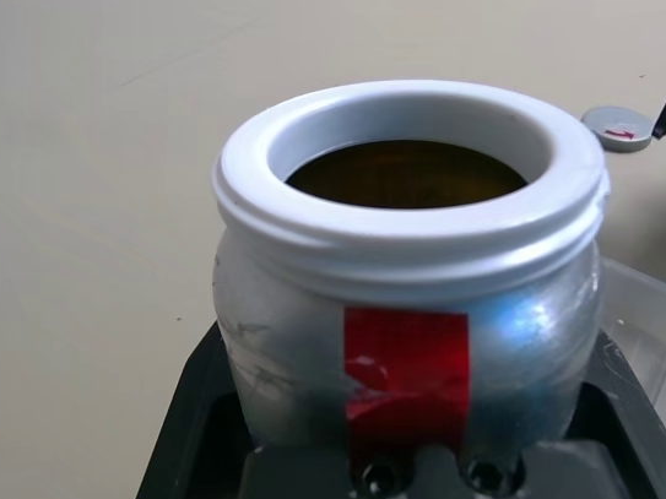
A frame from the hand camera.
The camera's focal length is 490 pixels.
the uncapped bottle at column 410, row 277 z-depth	5.7 centimeters.
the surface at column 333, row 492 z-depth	5.7 centimeters.
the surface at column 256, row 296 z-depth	6.7 centimeters.
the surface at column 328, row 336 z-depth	6.3 centimeters.
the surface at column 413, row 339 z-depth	6.0 centimeters.
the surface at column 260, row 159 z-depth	7.0 centimeters.
